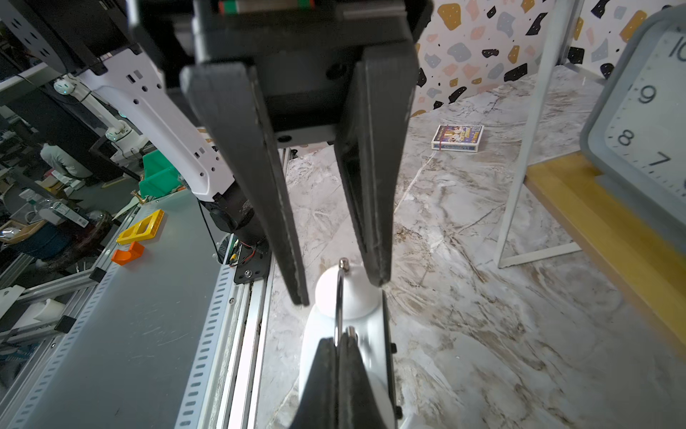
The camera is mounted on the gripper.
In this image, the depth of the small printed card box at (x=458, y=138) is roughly 493 millimetres.
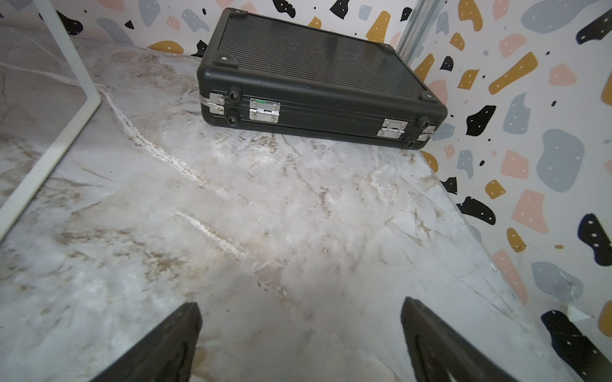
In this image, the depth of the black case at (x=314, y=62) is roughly 271 millimetres.
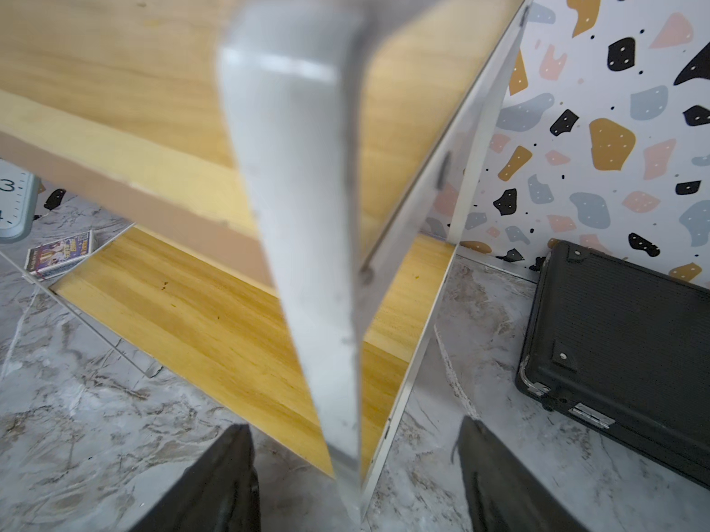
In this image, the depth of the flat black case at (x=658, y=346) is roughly 323 millimetres.
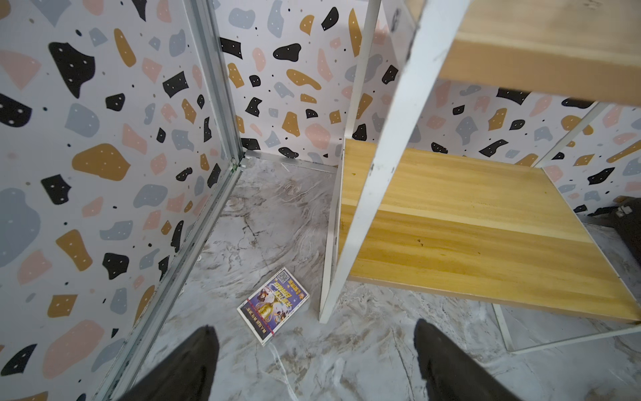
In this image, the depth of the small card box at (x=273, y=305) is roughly 321 millimetres.
